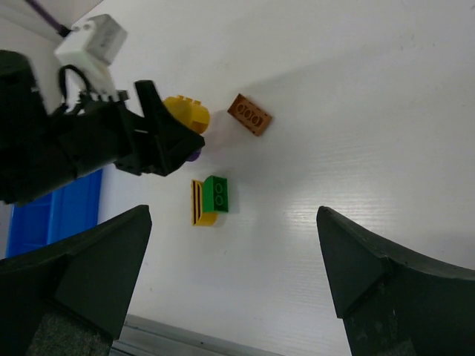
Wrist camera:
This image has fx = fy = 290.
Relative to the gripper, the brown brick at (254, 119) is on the right.
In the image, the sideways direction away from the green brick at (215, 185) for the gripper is right.
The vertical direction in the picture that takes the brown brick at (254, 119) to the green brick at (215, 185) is down.
